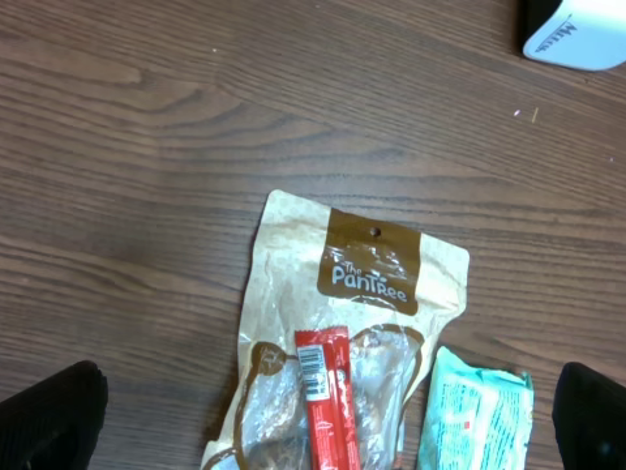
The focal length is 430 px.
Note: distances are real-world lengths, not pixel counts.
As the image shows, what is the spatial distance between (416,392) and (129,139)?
0.856ft

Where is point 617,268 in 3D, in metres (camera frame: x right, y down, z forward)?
(0.254, 0.028, 0.343)

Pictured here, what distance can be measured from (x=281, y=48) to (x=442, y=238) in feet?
0.583

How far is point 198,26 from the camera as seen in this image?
0.283 meters

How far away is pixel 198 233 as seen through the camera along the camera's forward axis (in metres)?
0.278

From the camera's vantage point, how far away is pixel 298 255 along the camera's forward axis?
0.885ft

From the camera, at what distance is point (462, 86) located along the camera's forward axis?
0.320 meters

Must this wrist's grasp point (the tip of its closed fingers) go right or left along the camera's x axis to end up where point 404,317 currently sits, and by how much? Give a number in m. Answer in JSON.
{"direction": "right", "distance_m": 0.058}

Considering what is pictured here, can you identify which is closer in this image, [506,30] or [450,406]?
[450,406]

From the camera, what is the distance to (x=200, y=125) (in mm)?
280

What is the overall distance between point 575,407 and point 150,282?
0.813 feet

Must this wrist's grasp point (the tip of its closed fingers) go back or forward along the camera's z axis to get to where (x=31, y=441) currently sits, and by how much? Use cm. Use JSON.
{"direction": "back", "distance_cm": 2.3}

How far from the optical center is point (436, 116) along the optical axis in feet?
1.032

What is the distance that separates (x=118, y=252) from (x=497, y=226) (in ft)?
0.886

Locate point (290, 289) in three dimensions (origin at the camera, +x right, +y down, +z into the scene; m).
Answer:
(-0.014, 0.034, 0.266)

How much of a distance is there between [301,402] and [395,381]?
6.5 cm

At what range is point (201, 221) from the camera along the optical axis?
278mm

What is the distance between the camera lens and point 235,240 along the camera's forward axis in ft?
0.926

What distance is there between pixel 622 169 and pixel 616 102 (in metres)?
0.057

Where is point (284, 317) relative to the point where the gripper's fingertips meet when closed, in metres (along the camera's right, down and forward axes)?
(-0.019, 0.018, 0.172)

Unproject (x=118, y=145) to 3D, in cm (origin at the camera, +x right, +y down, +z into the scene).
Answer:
(-12.3, -5.6, 27.0)

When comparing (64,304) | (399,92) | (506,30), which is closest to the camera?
(64,304)

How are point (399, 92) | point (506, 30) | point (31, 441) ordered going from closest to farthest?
1. point (31, 441)
2. point (399, 92)
3. point (506, 30)

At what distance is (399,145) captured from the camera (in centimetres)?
30.8

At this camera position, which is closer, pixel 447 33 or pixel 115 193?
pixel 115 193

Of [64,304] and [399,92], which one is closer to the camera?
[64,304]

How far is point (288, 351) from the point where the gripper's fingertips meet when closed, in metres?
0.176
